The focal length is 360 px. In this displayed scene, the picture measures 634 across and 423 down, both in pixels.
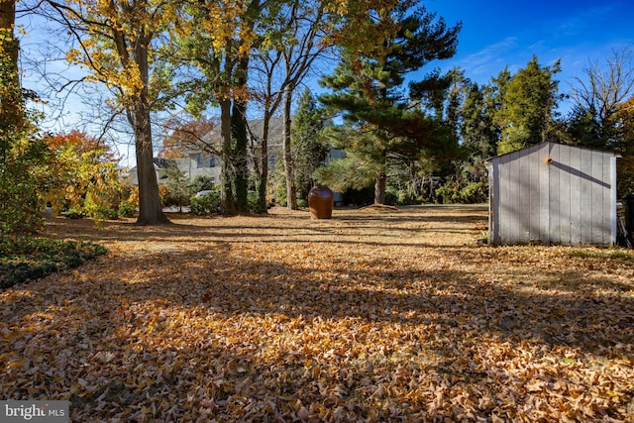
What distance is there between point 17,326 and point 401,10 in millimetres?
17490

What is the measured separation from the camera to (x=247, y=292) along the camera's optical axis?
4.45 metres

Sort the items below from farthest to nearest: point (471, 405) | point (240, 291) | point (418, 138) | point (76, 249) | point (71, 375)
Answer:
point (418, 138)
point (76, 249)
point (240, 291)
point (71, 375)
point (471, 405)

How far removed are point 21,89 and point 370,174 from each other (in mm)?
14065

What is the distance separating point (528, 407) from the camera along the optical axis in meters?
2.13

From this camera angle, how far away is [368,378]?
2.50m

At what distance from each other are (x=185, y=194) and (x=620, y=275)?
706 inches

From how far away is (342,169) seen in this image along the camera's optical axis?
1834cm

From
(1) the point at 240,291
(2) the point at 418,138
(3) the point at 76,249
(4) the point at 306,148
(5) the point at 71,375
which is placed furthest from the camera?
(4) the point at 306,148

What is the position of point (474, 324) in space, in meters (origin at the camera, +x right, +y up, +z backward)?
(1.48, -1.07, -3.35)

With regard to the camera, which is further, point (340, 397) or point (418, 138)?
point (418, 138)

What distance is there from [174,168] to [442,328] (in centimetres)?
1786

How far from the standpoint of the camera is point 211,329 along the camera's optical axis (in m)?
3.36

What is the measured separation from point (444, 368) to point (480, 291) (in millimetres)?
2022

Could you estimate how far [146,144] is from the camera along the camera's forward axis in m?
11.0

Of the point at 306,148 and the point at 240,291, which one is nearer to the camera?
the point at 240,291

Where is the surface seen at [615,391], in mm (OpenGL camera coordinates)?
(1885, -1138, -2240)

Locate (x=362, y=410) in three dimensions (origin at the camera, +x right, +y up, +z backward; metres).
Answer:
(0.28, -1.22, -2.18)

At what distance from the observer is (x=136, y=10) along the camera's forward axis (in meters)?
8.12

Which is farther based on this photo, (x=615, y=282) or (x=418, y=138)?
(x=418, y=138)

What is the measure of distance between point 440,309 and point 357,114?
479 inches

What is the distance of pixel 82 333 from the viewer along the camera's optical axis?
329 centimetres

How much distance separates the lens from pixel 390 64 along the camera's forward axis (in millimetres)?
16297
